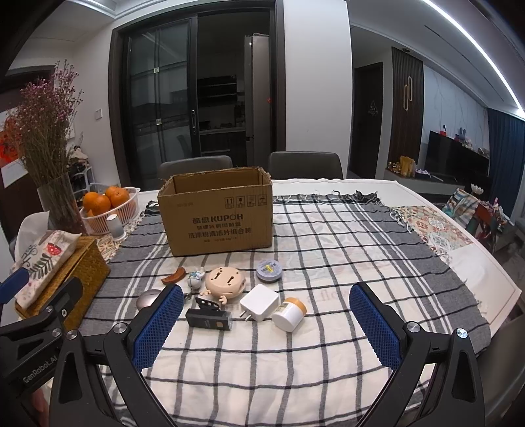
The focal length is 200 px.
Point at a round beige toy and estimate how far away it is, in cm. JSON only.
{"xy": [225, 282], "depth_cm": 32.4}
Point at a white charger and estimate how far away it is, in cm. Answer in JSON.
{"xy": [259, 303], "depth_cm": 30.4}
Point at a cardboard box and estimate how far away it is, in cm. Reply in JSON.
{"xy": [214, 211], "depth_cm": 38.3}
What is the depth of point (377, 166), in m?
2.765
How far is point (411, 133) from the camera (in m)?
2.196
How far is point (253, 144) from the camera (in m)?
1.762
